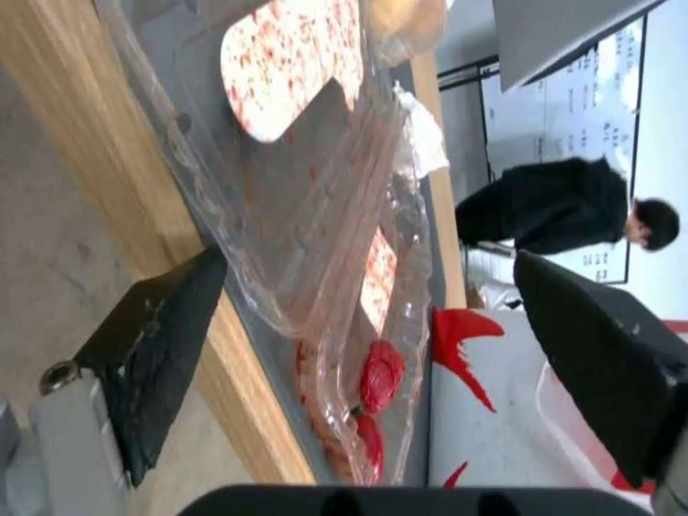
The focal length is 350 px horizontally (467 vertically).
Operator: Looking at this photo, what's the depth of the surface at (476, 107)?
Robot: Roughly 2.745 m.
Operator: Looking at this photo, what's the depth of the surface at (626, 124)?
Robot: Roughly 2.333 m.
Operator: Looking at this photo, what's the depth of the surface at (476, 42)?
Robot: Roughly 2.494 m.
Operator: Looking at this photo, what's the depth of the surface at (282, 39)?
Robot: Roughly 0.159 m.
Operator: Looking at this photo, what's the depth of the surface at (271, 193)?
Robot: Roughly 0.149 m.
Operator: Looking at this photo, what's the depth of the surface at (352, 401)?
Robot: Roughly 0.190 m.
